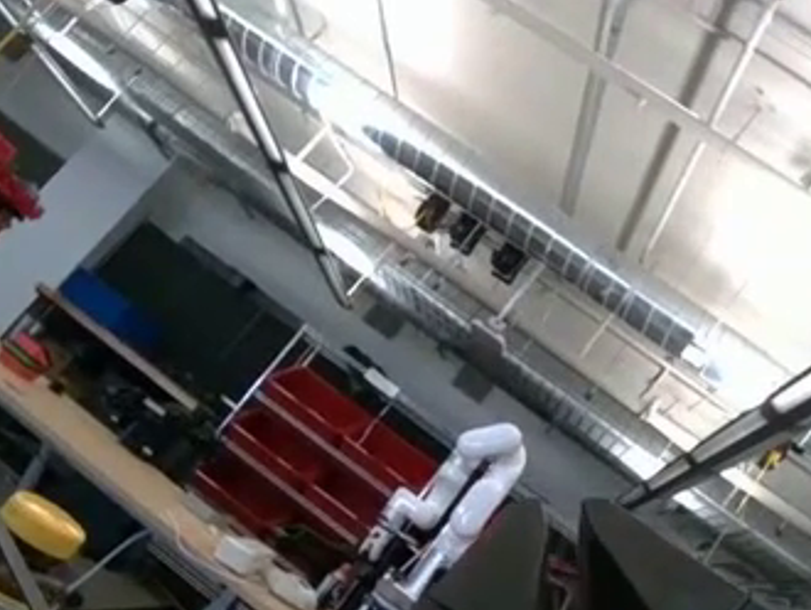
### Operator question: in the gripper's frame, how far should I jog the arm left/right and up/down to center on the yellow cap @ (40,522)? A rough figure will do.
275 millimeters left / 166 millimeters down

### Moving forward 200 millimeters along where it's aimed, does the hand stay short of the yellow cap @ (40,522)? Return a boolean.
true

